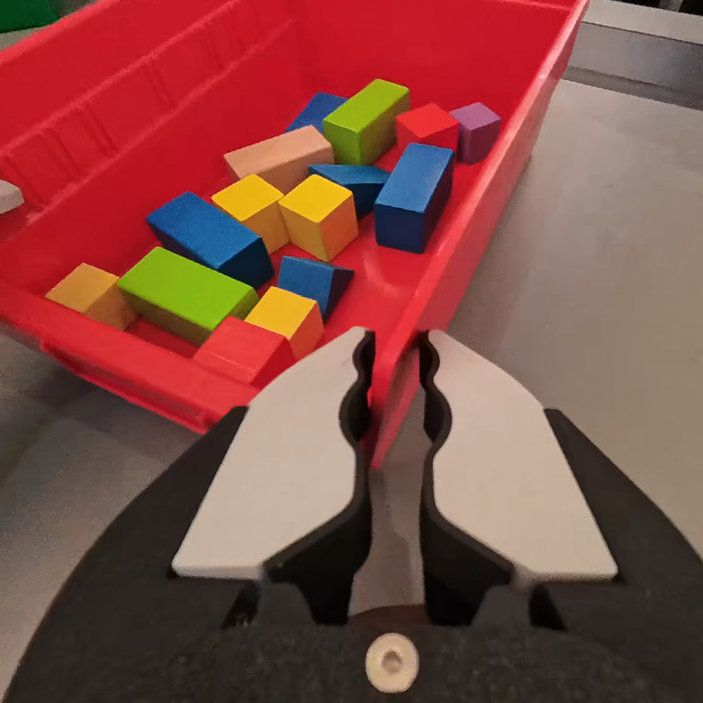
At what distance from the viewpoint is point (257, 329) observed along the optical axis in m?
0.190

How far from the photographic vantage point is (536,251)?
0.811ft

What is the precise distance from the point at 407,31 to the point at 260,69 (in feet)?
0.333

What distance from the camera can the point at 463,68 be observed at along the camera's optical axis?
28.7cm

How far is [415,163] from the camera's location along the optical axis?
24.8 cm

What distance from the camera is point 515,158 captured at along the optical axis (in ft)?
0.613

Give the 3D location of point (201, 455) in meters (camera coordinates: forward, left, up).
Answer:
(0.084, 0.028, -0.020)

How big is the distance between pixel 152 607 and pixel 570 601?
5.7cm

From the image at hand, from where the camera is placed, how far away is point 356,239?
0.861ft

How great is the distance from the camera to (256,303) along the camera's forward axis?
214 mm

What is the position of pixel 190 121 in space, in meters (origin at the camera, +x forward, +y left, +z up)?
(0.274, 0.094, 0.138)

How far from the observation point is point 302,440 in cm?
8.6

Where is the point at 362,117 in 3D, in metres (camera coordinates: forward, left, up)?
(0.277, -0.009, 0.148)

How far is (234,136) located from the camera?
0.995 feet
